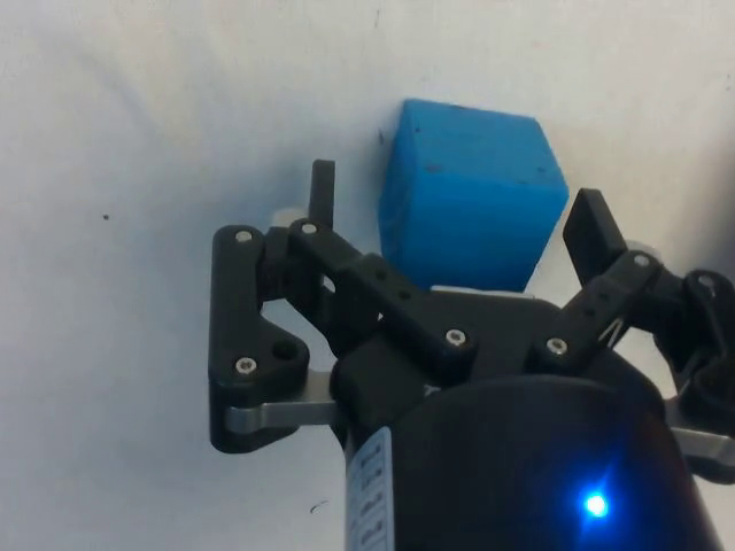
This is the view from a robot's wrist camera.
Input: Work out how far the blue cube near (x=471, y=212) is from the camera's viewpoint. No need to be exact.
Output: Depth: 0.22 meters.
Input: Looking at this photo, what's the depth of the spot at (x=286, y=127)? No need to be exact.
Output: 0.26 meters or so.
Input: Estimate how far from the lens the spot at (x=256, y=113) is. No need to be exact.
Output: The spot at (x=256, y=113) sits about 0.25 meters away.
Input: I want to know how far the spot at (x=308, y=163) is from the camera. No need to be exact.
Output: Its depth is about 0.27 meters.
Input: How much farther off is the spot at (x=84, y=475) than the spot at (x=521, y=278)? No need to be exact.
Output: 0.14 meters, approximately.
